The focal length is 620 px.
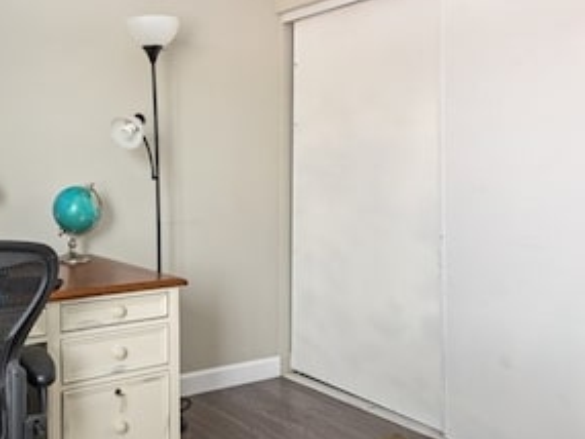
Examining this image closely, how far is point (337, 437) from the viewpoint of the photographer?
2.89 meters

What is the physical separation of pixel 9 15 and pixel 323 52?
1.63 m

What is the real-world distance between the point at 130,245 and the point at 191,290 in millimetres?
463

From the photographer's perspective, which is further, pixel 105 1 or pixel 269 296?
pixel 269 296

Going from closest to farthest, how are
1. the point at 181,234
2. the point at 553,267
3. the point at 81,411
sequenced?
the point at 81,411, the point at 553,267, the point at 181,234

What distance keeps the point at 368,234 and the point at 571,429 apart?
45.4 inches

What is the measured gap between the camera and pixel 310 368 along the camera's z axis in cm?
355

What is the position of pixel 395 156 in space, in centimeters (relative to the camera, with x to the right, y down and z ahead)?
(46, -30, 307)

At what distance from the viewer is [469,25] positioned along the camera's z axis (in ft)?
9.00

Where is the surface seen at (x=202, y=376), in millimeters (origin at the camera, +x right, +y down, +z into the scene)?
(-497, 838, 3314)

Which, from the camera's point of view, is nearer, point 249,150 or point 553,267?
point 553,267

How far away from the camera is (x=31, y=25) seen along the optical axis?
101 inches

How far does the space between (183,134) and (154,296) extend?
1210mm

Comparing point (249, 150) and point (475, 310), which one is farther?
point (249, 150)

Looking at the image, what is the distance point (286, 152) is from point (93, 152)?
1.19 m

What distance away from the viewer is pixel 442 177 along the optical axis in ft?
9.46

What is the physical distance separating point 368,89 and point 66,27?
150cm

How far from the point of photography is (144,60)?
2.98m

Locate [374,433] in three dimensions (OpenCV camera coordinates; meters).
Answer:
(0.35, 0.97, 2.97)

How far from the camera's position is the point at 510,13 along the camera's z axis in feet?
8.59

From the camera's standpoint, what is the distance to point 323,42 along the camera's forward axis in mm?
3364

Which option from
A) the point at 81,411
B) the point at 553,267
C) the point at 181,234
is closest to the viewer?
the point at 81,411

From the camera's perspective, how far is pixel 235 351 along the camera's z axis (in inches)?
137
